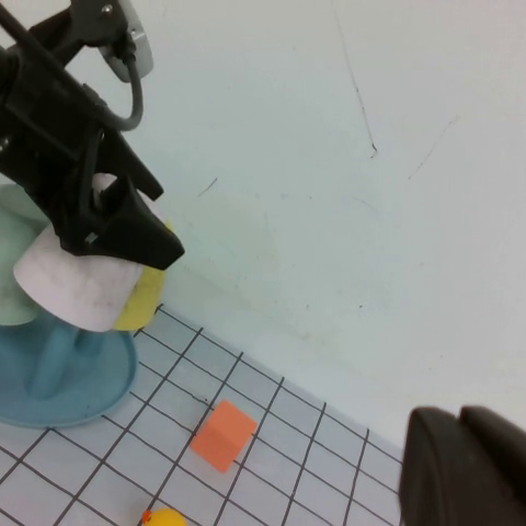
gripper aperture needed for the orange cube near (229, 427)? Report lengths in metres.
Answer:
0.030 m.
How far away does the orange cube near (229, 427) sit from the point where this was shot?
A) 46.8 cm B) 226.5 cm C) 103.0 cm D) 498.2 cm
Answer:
A
